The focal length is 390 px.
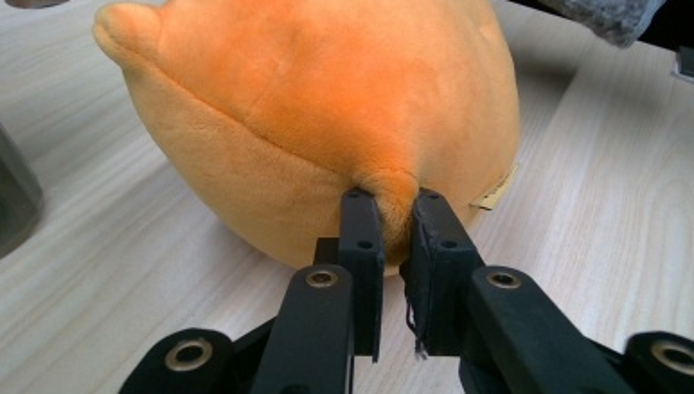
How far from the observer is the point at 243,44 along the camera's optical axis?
0.304 ft

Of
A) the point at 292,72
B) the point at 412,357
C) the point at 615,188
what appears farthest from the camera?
the point at 615,188

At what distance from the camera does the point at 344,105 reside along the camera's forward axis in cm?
8.8

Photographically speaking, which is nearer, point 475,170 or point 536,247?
point 475,170

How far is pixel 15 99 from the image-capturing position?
0.23 meters

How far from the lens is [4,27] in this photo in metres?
0.28

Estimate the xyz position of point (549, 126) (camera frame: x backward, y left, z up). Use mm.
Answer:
(-239, -125, 44)

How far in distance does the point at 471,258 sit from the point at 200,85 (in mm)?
72

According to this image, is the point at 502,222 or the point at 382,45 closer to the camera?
the point at 382,45

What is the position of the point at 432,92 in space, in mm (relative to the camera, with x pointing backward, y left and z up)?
(-94, -21, 25)

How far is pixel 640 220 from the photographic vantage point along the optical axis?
193 mm

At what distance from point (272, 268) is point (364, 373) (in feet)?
0.19

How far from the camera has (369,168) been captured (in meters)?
0.09

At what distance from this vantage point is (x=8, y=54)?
25.6cm

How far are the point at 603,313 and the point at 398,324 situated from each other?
88 millimetres

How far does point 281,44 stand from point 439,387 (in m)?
0.12

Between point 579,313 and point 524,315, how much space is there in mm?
125

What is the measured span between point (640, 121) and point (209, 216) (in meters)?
0.27

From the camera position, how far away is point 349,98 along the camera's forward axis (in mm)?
88

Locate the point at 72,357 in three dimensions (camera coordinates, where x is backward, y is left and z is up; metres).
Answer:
(-0.140, 0.098, -0.057)

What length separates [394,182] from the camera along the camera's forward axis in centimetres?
8.7

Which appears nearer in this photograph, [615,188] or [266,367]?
[266,367]

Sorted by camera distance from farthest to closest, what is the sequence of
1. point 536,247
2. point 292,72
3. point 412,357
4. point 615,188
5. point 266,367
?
1. point 615,188
2. point 536,247
3. point 412,357
4. point 292,72
5. point 266,367
